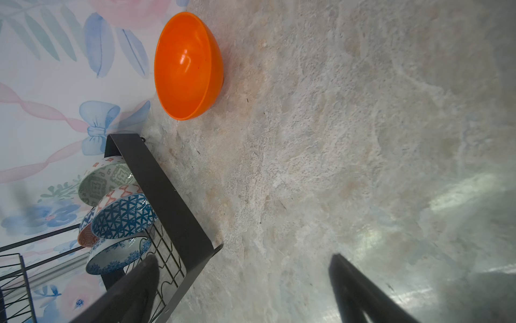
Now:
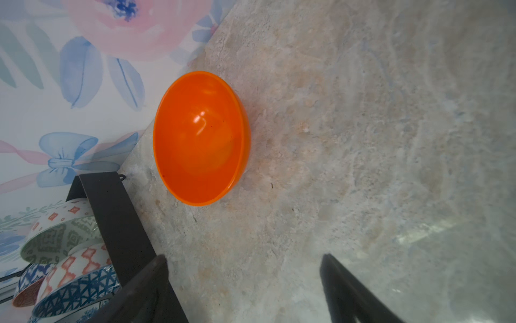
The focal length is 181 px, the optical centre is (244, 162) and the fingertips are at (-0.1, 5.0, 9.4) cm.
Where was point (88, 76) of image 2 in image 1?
[104, 47]
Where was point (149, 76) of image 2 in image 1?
[149, 42]
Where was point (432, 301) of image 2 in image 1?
[365, 143]
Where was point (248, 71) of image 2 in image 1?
[219, 14]
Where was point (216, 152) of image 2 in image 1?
[201, 85]
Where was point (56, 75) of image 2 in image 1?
[83, 48]
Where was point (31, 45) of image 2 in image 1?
[65, 24]
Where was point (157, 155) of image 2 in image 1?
[159, 93]
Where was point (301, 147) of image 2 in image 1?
[263, 60]
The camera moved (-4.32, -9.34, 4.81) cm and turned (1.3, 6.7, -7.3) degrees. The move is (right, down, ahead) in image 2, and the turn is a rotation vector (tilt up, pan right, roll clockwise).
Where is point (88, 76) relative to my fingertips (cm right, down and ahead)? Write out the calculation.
In image 1: (104, 47)
Lens distortion: small, but non-square pixels can throw off triangulation
Depth by eye ≈ 20.3 cm
Right of the camera ≈ -17.4 cm
Down from the camera ≈ -9.1 cm
From the fingertips = (right, down, depth) − fingertips = (-17.4, -9.1, 20.3) − (-0.1, 5.0, 9.4) = (-17.3, -14.1, 10.9) cm
Is that point where the fingertips would close? no
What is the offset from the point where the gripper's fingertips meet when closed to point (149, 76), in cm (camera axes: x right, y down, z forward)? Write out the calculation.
In image 1: (149, 42)
Lens distortion: small, but non-square pixels can throw off triangulation
Depth by eye ≈ 23.9 cm
Right of the camera ≈ -12.5 cm
Down from the camera ≈ -10.6 cm
From the fingertips = (right, down, depth) − fingertips = (-12.5, -10.6, 23.9) − (-0.1, 5.0, 9.4) = (-12.4, -15.6, 14.5) cm
Is that point where the fingertips would close? no
